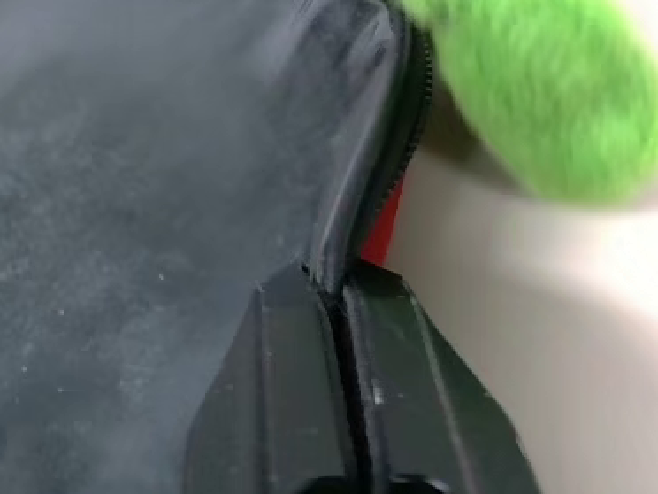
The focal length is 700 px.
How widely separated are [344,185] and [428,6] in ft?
0.113

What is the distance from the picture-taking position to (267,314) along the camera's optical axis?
0.076 meters

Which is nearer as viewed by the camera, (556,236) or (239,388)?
(239,388)

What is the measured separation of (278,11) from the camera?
0.136 metres

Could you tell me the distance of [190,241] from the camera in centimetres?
11.4

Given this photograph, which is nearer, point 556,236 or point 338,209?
point 338,209

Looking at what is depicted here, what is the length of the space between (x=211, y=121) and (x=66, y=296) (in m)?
0.041

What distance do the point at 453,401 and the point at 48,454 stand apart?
6.6cm

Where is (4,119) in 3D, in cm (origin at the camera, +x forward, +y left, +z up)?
(15.1, 7.4, 2.9)

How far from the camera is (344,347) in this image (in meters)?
0.075

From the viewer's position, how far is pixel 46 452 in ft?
0.334

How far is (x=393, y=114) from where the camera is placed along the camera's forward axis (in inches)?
3.78

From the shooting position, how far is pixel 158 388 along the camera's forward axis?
102 mm

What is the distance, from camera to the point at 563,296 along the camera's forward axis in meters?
0.125

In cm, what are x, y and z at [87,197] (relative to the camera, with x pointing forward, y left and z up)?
(12.6, 4.5, 0.9)

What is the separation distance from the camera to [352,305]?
77mm

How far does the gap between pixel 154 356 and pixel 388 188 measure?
0.144 ft

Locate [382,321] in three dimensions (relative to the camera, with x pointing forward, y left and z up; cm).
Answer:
(7.5, -0.6, -0.8)

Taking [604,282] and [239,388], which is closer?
[239,388]

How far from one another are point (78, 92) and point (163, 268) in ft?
0.184
